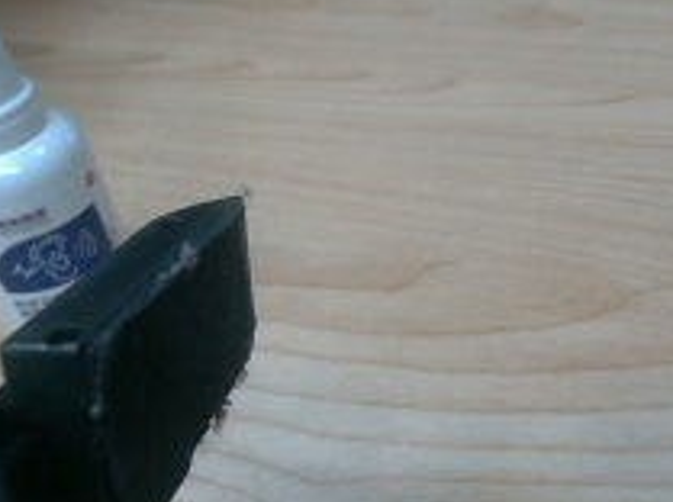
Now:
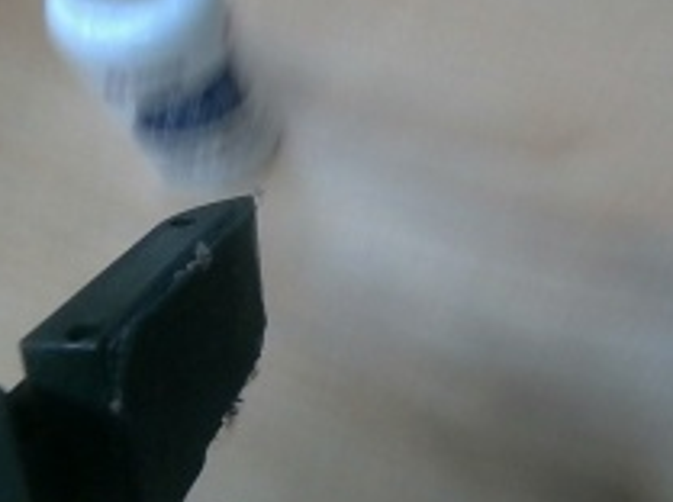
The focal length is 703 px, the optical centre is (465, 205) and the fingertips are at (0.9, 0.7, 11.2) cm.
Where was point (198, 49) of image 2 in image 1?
[60, 202]
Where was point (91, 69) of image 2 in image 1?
out of view
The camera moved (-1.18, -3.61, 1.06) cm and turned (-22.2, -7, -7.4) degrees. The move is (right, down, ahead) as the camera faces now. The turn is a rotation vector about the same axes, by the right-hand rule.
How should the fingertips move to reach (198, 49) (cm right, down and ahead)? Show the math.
Same point in image 1: (60, 202)
Lens distortion: small
With the camera's turn undone = (60, 202) rotated by (22.2, 7, 7.4) degrees = (158, -126)
Shift in y = -126 - 49 = -175 px
Pixels from centre = -126 - 205 = -331 px
Depth = (focal length * move down - pixels from centre * move ahead) / shift = (703 * (-3.61) - (-331) * 1.06) / (-175) = (-2537.83 - (-350.86)) / (-175) = -2186.97 / (-175) = 12.5 cm
Right of the camera = (x - centre x) * depth / focal length = (198 - 465) * 12.5 / 703 = -4.7 cm
Down from the camera = (y - centre y) * depth / focal length = (49 - 205) * 12.5 / 703 = -2.8 cm
From the fingertips = (right, down, depth) - fingertips = (-4.7, -2.8, 12.5) - (0.9, 0.7, 11.2) = (-5.6, -3.5, 1.3) cm
Between the fingers? no
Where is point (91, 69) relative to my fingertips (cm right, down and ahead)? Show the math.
Same point in image 1: out of view, so can't triangulate
Estimated depth: about 12.3 cm
Right of the camera = (x - centre x) * depth / focal length = (91 - 465) * 12.3 / 703 = -6.5 cm
Down from the camera = (y - centre y) * depth / focal length = (69 - 205) * 12.3 / 703 = -2.4 cm
From the fingertips = (right, down, depth) - fingertips = (-6.5, -2.4, 12.3) - (0.9, 0.7, 11.2) = (-7.4, -3.1, 1.1) cm
Between the fingers? no
